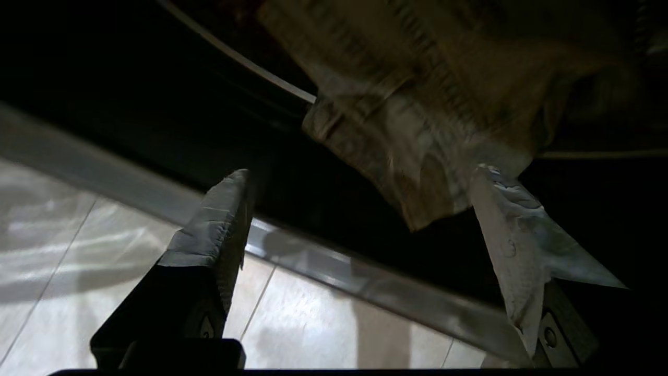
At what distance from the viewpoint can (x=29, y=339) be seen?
1.803 feet

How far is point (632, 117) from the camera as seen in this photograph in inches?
7.28

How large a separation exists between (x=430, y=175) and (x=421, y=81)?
0.055m

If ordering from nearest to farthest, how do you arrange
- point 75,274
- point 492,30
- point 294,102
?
point 492,30 < point 294,102 < point 75,274

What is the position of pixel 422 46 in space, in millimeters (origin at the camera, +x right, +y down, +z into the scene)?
(50, -83, 194)

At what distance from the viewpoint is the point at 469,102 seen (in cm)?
18.8

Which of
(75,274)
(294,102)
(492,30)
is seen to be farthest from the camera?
(75,274)

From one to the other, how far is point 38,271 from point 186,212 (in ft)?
1.581

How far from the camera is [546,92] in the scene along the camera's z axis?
7.10 inches

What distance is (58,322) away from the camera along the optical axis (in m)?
0.556

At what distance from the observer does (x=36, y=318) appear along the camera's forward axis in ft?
1.821

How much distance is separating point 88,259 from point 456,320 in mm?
608

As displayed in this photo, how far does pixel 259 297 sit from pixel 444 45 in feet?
1.672

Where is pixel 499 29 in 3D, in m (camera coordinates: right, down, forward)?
(0.087, -0.086, 0.178)

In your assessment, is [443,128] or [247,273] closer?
[443,128]

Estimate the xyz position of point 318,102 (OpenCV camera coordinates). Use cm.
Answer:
(-1.2, -5.9, 22.5)

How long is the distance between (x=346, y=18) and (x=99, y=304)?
0.619 metres

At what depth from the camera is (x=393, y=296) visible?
28.5cm

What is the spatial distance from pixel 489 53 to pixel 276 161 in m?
0.149

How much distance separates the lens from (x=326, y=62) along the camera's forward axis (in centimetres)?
21.2

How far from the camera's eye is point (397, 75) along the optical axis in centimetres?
19.8

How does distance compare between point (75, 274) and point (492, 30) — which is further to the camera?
point (75, 274)
